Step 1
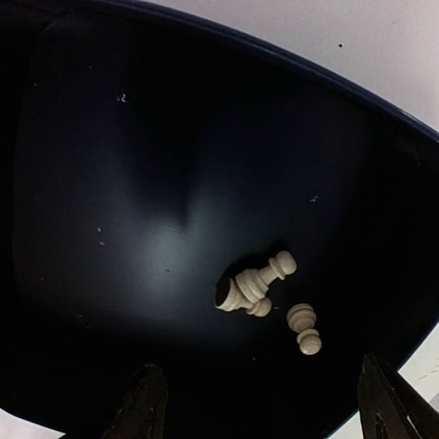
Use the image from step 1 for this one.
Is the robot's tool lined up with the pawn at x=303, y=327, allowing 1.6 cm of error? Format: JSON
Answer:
{"value": false}
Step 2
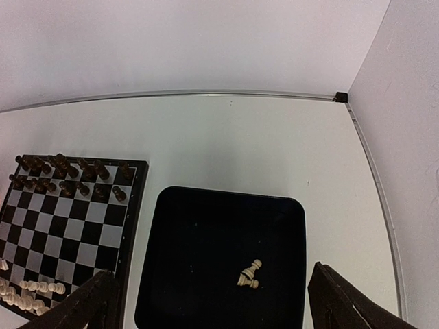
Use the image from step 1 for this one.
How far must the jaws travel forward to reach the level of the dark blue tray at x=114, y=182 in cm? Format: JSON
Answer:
{"value_cm": 6}
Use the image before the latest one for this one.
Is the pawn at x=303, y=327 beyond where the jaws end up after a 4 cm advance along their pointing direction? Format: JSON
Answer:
{"value": true}
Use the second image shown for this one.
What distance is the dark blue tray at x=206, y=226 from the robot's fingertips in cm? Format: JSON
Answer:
{"value_cm": 23}
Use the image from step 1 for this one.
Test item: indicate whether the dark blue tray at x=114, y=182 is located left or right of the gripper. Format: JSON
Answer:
{"value": "left"}
